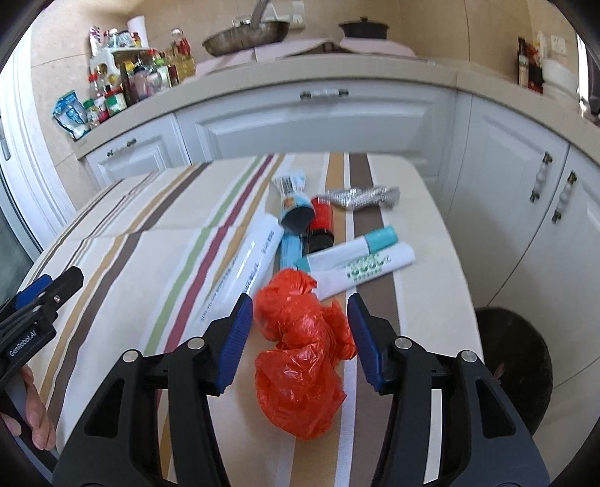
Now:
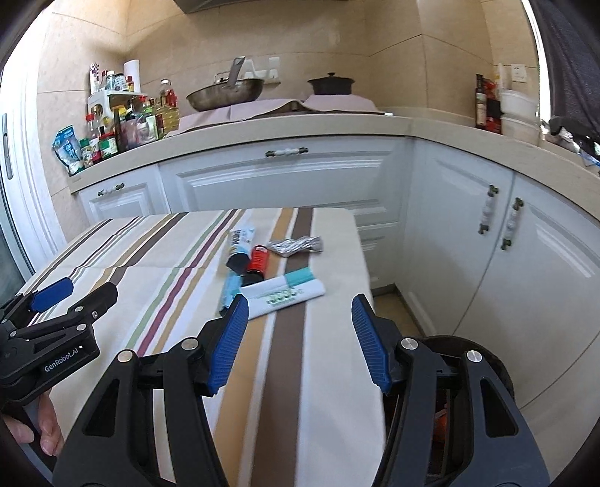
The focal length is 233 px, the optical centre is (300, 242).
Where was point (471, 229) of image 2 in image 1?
[521, 194]
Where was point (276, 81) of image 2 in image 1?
[301, 26]
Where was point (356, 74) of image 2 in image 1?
[388, 21]
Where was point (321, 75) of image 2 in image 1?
[352, 20]
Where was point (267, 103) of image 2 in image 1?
[297, 44]
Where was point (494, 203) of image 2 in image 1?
[547, 172]
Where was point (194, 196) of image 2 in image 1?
[217, 145]
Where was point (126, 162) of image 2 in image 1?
[137, 115]
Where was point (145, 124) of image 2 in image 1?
[157, 75]
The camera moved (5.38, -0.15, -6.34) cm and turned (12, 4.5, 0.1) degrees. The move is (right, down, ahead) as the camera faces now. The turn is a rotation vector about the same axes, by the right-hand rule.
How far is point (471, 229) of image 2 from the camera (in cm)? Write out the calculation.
Same point in image 1: (521, 194)
Lens distortion: too large to triangulate
Estimated depth ≈ 46.5 cm
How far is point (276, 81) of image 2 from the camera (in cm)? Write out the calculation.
Same point in image 1: (301, 26)
Lens distortion: too large to triangulate
Estimated depth ≈ 92.1 cm
